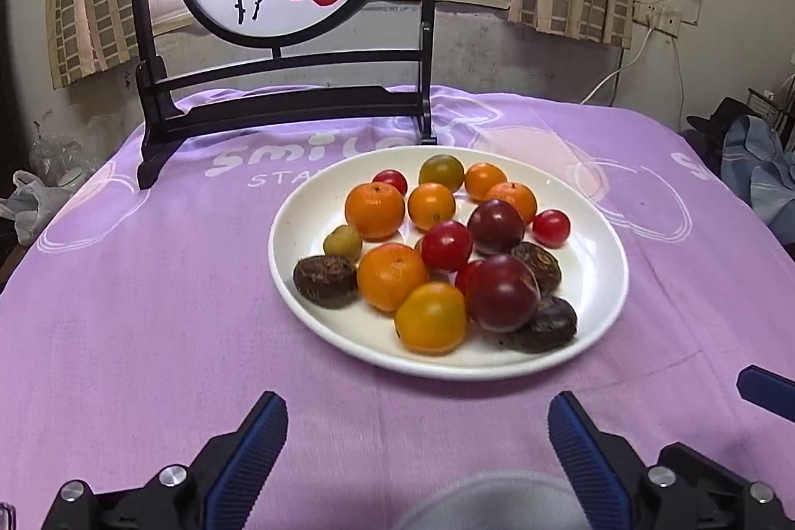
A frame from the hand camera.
1. If the image were rotated 180 degrees, which side would the black stand seen at <167, 126> be on, right or left?
Right
2. If the white plate seen at <592, 258> must end up exactly halfway across the photo, which way does it travel, left or right?
Left
3. Within the frame, could more equal-width items be lined up side by side to the left of the black stand seen at <167, 126> than to its right?
No
